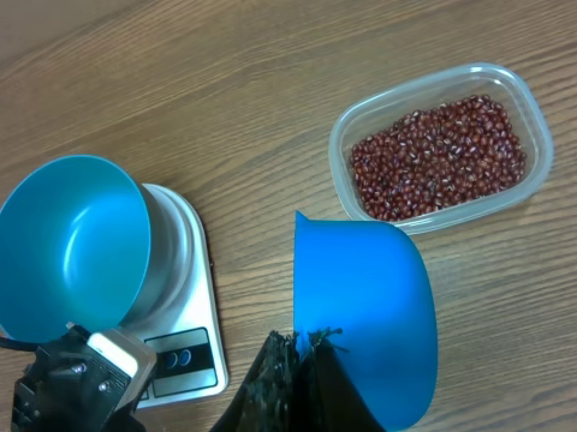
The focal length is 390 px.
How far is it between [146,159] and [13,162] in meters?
0.196

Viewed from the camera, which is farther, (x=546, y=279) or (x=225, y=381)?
(x=225, y=381)

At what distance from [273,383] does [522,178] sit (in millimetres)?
295

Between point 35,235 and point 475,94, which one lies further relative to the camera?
point 35,235

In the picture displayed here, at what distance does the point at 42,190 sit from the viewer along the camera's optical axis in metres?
0.370

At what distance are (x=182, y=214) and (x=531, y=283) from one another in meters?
0.323

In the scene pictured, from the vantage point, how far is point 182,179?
43.6 centimetres

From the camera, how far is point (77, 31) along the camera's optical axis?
53.0cm

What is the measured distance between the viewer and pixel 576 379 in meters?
0.295

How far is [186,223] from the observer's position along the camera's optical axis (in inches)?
15.27

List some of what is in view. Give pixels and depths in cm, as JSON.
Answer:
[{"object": "desk", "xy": [167, 72], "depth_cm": 47.3}, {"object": "bowl", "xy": [64, 245], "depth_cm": 40.4}, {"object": "beans", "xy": [438, 156], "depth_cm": 31.2}, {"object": "tub", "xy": [537, 143], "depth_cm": 27.6}, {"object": "scoop", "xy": [366, 305], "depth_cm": 10.3}]

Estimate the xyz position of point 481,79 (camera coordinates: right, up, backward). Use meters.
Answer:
(0.154, 0.109, -0.302)

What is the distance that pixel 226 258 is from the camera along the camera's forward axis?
40.2cm

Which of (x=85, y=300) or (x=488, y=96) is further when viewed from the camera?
(x=85, y=300)

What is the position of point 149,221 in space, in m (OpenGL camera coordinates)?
(-0.109, -0.004, -0.314)

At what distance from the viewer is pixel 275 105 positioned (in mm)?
423

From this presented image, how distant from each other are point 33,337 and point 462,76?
1.360ft

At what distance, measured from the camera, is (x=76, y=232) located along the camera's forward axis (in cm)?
40.6
